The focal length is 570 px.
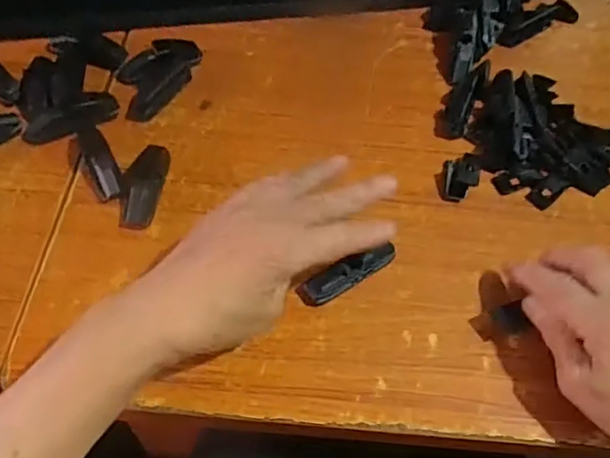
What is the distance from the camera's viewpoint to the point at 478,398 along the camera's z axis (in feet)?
1.195

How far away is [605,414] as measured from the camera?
1.071 ft

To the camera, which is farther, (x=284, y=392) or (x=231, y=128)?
(x=231, y=128)

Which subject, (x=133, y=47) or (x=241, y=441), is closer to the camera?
(x=241, y=441)

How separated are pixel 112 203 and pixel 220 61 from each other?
0.600ft

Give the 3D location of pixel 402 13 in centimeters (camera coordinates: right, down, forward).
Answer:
(10.1, -22.3, 58.8)

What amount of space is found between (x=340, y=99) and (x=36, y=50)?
0.944ft

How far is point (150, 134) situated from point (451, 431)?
1.062 ft

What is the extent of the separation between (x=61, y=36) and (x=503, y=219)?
437mm

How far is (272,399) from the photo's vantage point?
35.7 centimetres

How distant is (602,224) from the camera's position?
0.450 meters

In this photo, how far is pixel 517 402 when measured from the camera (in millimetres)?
361

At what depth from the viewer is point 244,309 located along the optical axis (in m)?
0.319

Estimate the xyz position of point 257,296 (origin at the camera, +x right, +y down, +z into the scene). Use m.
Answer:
(-0.027, 0.038, 0.322)

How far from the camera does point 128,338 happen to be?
0.293 metres

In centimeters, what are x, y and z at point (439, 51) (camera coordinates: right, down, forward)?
(13.2, -17.4, 55.8)

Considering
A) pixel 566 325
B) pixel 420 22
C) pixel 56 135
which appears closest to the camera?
pixel 566 325

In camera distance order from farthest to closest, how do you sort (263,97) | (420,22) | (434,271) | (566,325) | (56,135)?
1. (420,22)
2. (263,97)
3. (56,135)
4. (434,271)
5. (566,325)

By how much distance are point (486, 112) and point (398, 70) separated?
9.3 centimetres

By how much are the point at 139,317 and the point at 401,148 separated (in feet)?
0.906

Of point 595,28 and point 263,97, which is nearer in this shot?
point 263,97

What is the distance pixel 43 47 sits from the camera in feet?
1.758

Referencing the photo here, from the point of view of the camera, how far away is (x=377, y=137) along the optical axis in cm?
49.1
